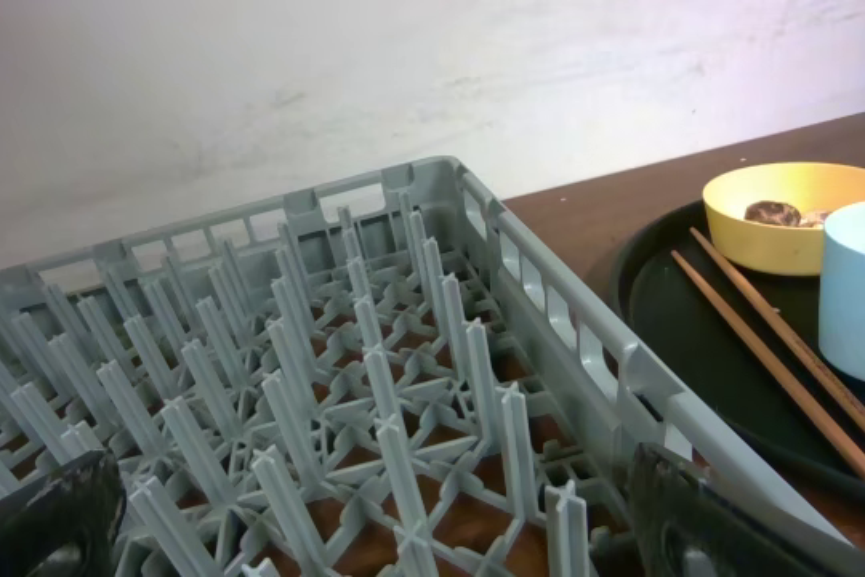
To line up with the blue cup, the gripper should sidestep right.
Direction to move the gripper sideways, toward the bowl at 774,249: right.
